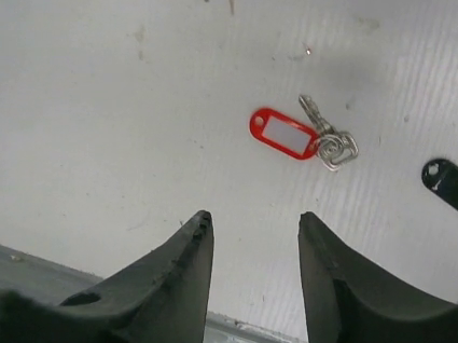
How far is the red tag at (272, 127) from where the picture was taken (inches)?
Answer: 11 inches
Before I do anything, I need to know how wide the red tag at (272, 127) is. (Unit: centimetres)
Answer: 2 centimetres
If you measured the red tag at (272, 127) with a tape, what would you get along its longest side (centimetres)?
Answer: 5 centimetres
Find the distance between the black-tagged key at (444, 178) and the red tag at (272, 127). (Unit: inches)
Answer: 4 inches
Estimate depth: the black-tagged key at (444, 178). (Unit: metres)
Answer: 0.26 metres
